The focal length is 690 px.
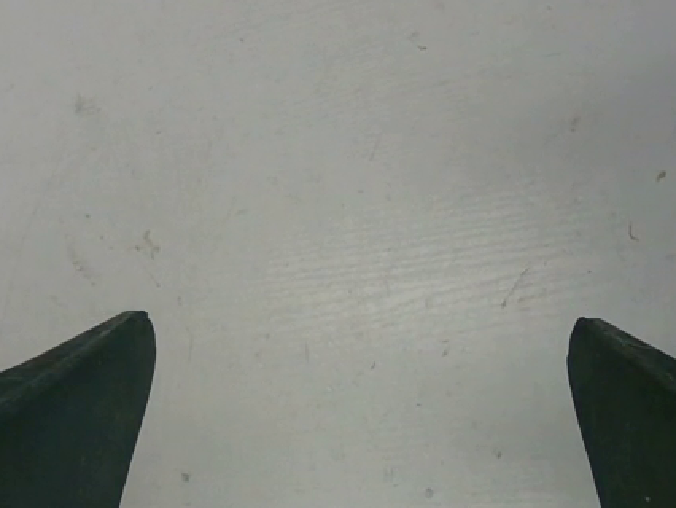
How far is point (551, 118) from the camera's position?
12.74 inches

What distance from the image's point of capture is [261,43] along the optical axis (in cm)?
38.2

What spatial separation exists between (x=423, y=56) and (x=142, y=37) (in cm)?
17.3

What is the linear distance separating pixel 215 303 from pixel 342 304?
73 mm

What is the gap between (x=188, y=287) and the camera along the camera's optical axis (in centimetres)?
38.3

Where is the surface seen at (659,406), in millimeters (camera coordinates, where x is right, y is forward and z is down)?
(48, 101, 23)

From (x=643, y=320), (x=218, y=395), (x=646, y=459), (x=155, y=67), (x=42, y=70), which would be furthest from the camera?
(x=42, y=70)

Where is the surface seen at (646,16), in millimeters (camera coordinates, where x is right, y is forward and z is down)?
(144, 313, -111)

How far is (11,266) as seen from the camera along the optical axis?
0.427 m

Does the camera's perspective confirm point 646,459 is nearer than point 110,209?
Yes

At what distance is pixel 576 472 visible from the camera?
305 millimetres

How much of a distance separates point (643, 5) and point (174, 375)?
0.991 ft

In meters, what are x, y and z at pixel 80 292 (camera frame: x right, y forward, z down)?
(-0.149, 0.408, 0.022)

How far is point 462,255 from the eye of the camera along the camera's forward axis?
13.09 inches

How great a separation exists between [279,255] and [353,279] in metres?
0.044

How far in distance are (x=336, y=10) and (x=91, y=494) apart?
1.003 feet

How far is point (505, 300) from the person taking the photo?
1.060ft

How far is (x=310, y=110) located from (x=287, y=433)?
0.553ft

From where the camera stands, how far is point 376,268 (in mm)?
347

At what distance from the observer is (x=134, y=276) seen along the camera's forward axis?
0.396 m

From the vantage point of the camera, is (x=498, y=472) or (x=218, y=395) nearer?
(x=498, y=472)

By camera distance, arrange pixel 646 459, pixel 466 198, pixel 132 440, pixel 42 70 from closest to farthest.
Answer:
1. pixel 646 459
2. pixel 132 440
3. pixel 466 198
4. pixel 42 70

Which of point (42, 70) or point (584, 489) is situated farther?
point (42, 70)
